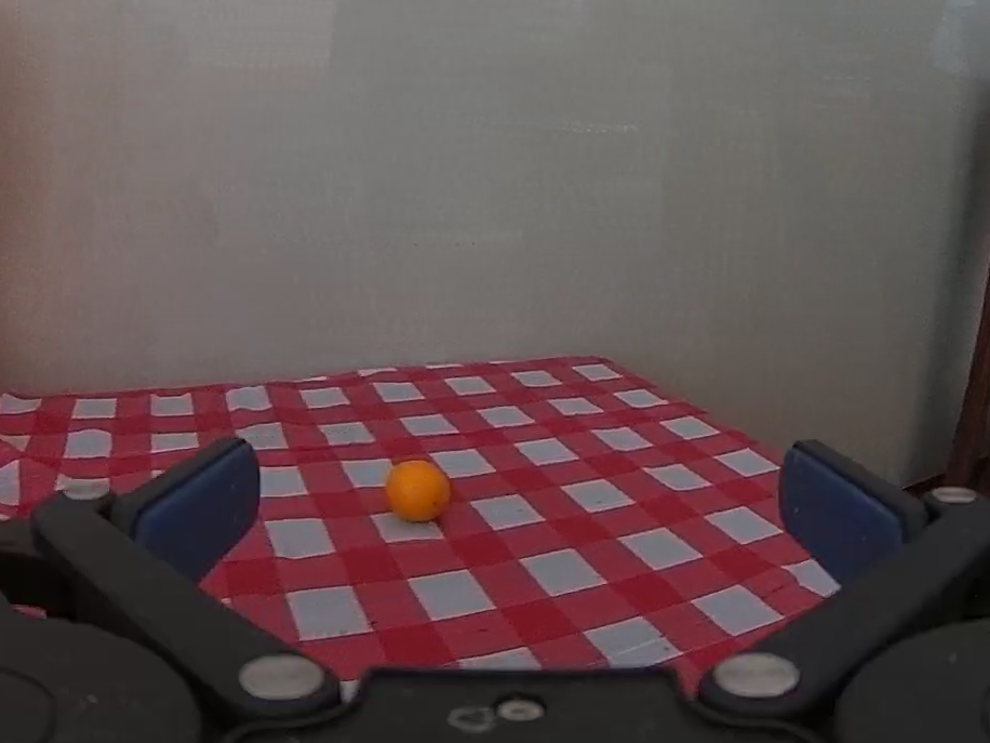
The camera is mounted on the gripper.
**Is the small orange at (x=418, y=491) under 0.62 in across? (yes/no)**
No

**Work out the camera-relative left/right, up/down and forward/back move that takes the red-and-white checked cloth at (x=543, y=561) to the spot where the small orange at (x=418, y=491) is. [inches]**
left by 2.4, up by 1.1, forward by 0.8

